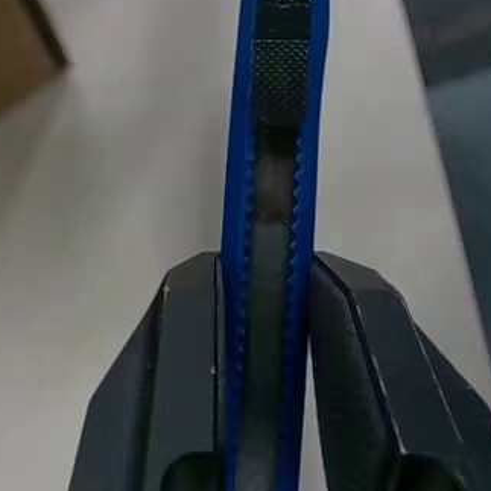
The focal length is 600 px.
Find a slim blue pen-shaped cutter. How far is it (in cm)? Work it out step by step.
Position in the image: (283, 34)
Opposite edges: (224, 230), (312, 236)
Apparent size = √((312 - 224)² + (236 - 230)²) = 88 px
Actual size ≈ 1.4 cm
Depth = focal length · actual size / apparent size = 600 · 1.4 / 88 = 9.5 cm
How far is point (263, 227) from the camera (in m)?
0.09
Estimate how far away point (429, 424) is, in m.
0.06
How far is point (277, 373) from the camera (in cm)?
9.0
